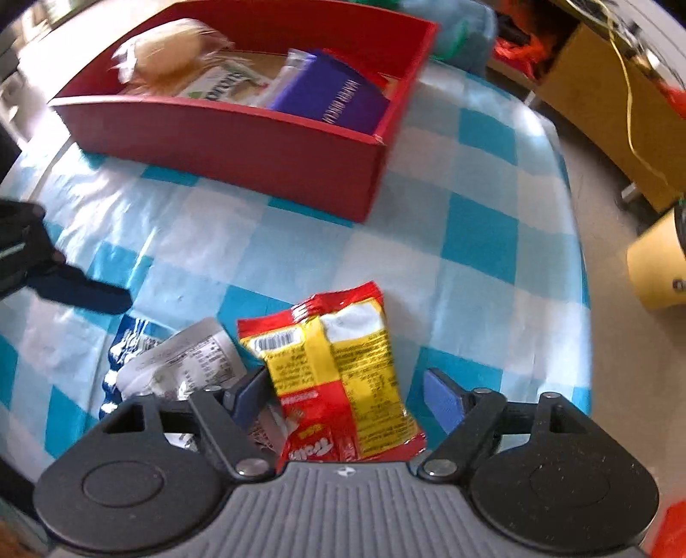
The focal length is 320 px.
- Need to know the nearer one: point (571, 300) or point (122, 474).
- point (122, 474)
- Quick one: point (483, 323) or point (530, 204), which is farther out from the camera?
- point (530, 204)
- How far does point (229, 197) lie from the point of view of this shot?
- 187 millimetres
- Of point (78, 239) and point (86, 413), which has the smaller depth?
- point (86, 413)
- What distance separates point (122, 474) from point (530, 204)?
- 267 millimetres
